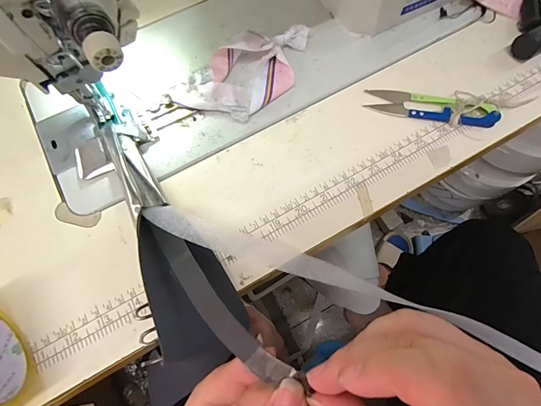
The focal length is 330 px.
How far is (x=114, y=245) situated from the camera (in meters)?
0.28

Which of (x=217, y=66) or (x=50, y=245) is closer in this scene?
(x=50, y=245)

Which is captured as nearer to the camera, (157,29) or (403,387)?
(403,387)

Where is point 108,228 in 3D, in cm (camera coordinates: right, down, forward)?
(-14.1, 2.2, 28.4)

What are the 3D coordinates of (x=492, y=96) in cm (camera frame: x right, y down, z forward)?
(21.7, -10.4, 31.8)

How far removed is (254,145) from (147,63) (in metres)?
0.15

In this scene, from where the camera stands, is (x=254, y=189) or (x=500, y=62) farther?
(x=500, y=62)

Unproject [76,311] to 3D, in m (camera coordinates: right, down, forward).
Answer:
(-0.155, 0.087, 0.261)

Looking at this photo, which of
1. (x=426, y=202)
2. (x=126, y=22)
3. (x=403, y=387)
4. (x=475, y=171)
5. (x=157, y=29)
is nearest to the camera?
(x=403, y=387)

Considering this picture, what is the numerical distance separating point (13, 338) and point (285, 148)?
0.27m

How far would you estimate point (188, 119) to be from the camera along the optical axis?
31.8 cm

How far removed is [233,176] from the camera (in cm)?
29.9

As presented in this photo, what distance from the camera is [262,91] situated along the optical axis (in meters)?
0.32

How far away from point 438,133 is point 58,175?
1.172 ft

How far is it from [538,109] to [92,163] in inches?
16.65

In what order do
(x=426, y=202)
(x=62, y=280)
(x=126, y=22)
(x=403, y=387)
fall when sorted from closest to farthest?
(x=403, y=387) → (x=126, y=22) → (x=62, y=280) → (x=426, y=202)

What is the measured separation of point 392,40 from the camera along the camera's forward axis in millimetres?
347

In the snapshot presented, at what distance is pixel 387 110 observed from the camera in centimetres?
31.6

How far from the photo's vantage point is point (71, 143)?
312 mm

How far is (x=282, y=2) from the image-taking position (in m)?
0.37

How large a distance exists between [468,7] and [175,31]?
321 millimetres

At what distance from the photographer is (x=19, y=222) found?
11.34 inches

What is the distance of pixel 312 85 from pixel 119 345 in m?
0.29
